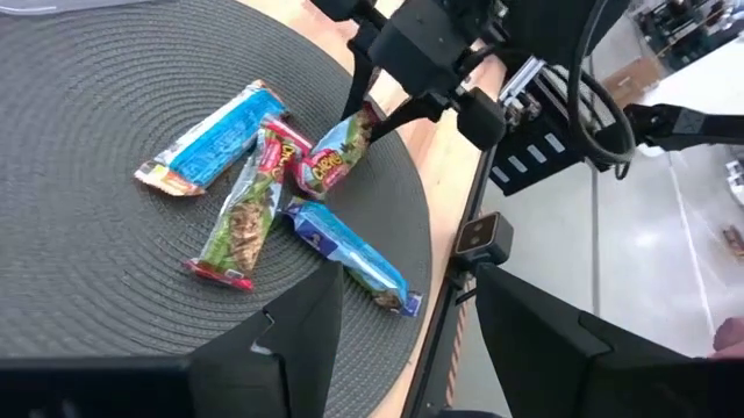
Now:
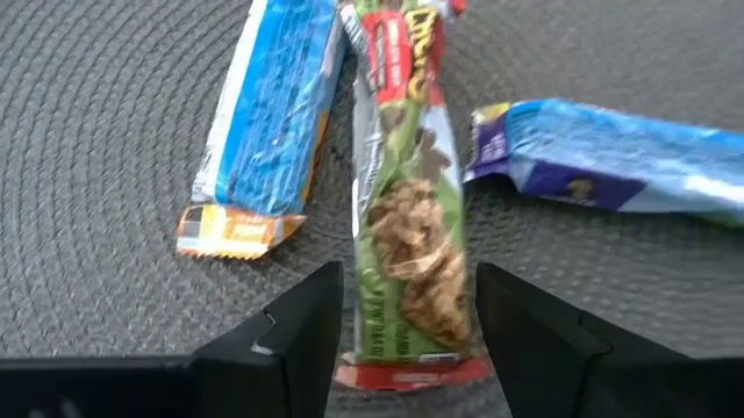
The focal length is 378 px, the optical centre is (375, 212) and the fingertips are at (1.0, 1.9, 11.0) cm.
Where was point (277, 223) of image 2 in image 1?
[193, 187]
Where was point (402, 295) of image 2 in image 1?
[232, 242]
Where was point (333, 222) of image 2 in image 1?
[211, 204]
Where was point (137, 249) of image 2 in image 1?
[108, 163]
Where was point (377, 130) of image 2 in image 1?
[250, 180]
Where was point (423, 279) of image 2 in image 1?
[244, 240]
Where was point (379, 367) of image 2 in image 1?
[207, 270]
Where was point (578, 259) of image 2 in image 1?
[301, 267]
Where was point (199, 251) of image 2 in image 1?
[144, 180]
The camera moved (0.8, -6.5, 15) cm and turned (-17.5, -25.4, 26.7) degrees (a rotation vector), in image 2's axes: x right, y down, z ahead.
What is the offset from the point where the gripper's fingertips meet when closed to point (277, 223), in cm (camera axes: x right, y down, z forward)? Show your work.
In image 1: (193, 187)
Lens distortion: small
With the camera's turn undone = (193, 187) rotated by (17.5, 25.4, -26.7) degrees = (347, 120)
Shift in y = 120 - 223 = -103 px
Pixels from centre = 120 - 212 = -92 px
Depth = (focal length × move down - pixels from centre × move ahead) / shift = (378 × (-6.5) - (-92) × 15) / (-103) = (-2457 - (-1380)) / (-103) = -1077 / (-103) = 10.5 cm
Right of the camera = (x - centre x) × depth / focal length = (277 - 375) × 10.5 / 378 = -2.7 cm
Down from the camera = (y - centre y) × depth / focal length = (223 - 212) × 10.5 / 378 = 0.3 cm
Offset = (right, down, depth) - fingertips = (-2.7, 0.3, 10.5) - (1.0, 1.9, 11.0) = (-3.7, -1.6, -0.5) cm
Between the fingers? maybe
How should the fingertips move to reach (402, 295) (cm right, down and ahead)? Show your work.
In image 1: (232, 242)
Lens distortion: small
With the camera's turn undone = (232, 242) rotated by (17.5, 25.4, -26.7) degrees = (402, 149)
Shift in y = 149 - 295 = -146 px
Pixels from centre = 149 - 212 = -63 px
Depth = (focal length × move down - pixels from centre × move ahead) / shift = (378 × (-6.5) - (-63) × 15) / (-146) = (-2457 - (-945)) / (-146) = -1512 / (-146) = 10.4 cm
Right of the camera = (x - centre x) × depth / focal length = (402 - 375) × 10.4 / 378 = 0.7 cm
Down from the camera = (y - centre y) × depth / focal length = (295 - 212) × 10.4 / 378 = 2.3 cm
Offset = (right, down, depth) - fingertips = (0.7, 2.3, 10.4) - (1.0, 1.9, 11.0) = (-0.3, 0.4, -0.6) cm
Between the fingers? yes
